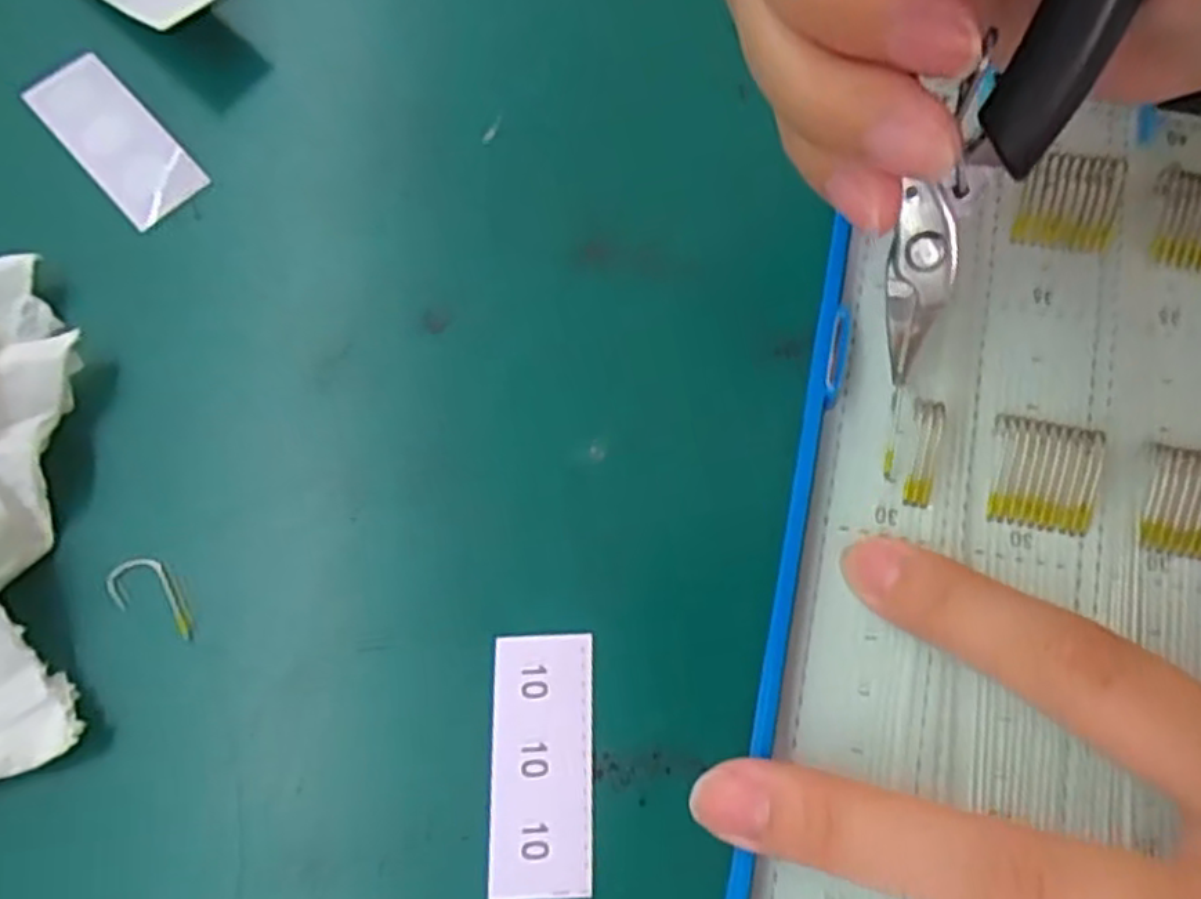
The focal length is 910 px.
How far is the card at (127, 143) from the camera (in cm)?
20.2
